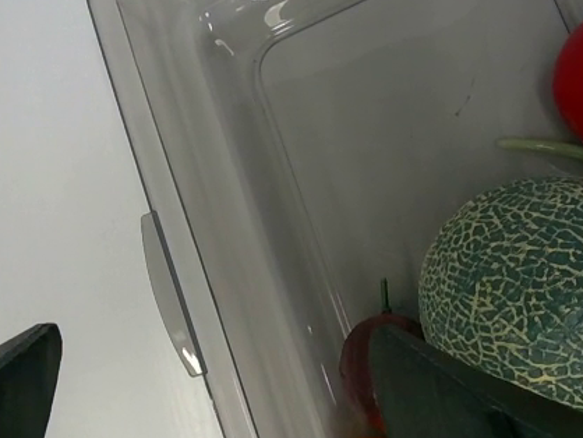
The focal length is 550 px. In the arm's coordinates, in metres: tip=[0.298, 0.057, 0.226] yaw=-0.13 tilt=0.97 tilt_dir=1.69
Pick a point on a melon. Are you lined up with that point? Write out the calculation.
Melon: pixel (540, 288)
Where the gripper would land if lowered vertically: (327, 313)
Offset right in the image ~ 0.098 m
Offset up in the image ~ 0.014 m
Image right, in the arm's axes = (cos(yaw), sin(yaw)) = (cos(-0.13), sin(-0.13)) = (0.992, -0.130)
Image up, in the arm's axes = (-sin(yaw), cos(yaw)) = (0.130, 0.992)
Move = offset right * image right + offset up * image up = 0.098 * (0.992, -0.130) + 0.014 * (0.130, 0.992) = (0.099, 0.001) m
Goal = tip + move = (0.298, 0.057) + (0.099, 0.001) = (0.397, 0.058) m
Distance to move = sqrt(0.099**2 + 0.001**2) = 0.099 m
Lined up (within 0.02 m)? 0.099 >= 0.02, so no
